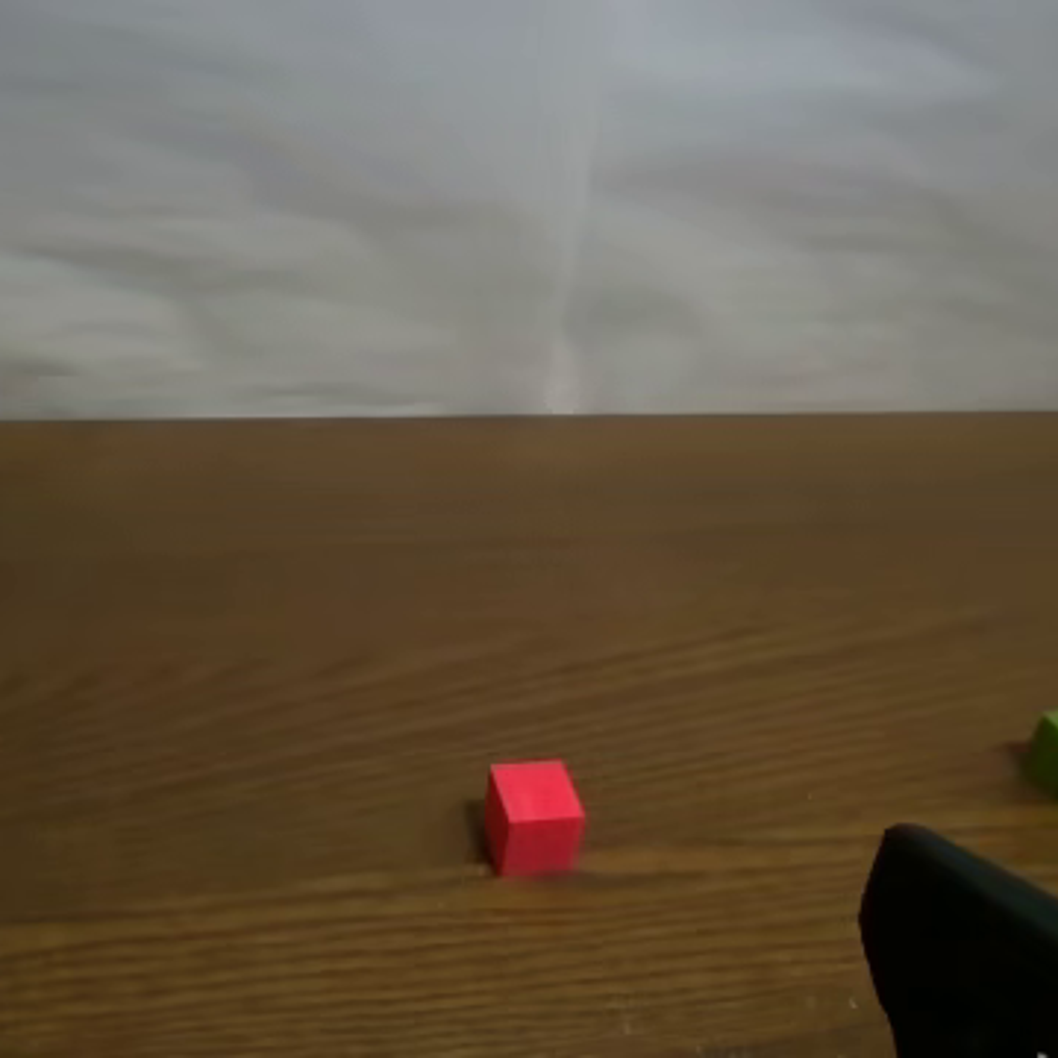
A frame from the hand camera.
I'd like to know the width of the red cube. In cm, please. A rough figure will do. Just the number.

3

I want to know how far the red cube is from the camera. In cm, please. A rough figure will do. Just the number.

31

